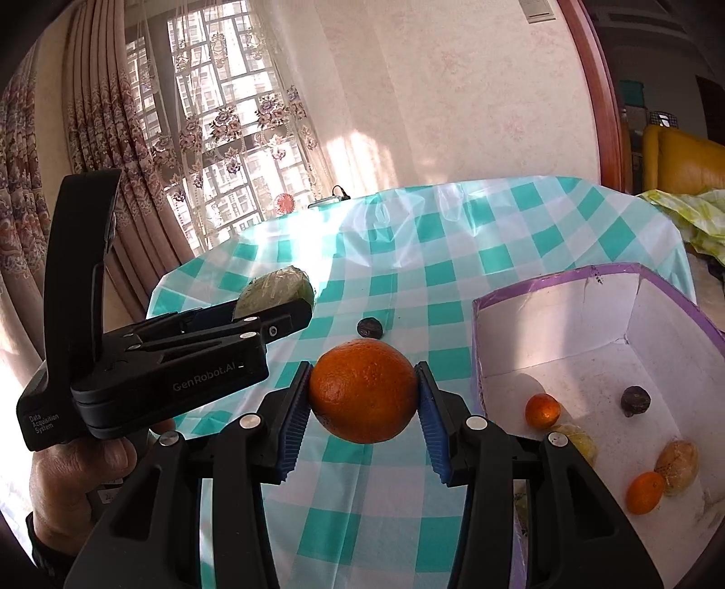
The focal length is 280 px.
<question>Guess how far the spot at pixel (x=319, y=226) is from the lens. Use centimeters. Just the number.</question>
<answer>62.3</answer>
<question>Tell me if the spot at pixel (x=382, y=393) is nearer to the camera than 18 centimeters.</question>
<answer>Yes</answer>
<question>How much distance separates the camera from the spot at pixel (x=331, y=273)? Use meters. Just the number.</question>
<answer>0.609</answer>
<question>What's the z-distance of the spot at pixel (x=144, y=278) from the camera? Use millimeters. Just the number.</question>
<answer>824</answer>
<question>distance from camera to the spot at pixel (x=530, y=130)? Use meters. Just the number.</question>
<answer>0.582</answer>
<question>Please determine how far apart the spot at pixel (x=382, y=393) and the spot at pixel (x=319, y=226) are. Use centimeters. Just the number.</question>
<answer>57.6</answer>
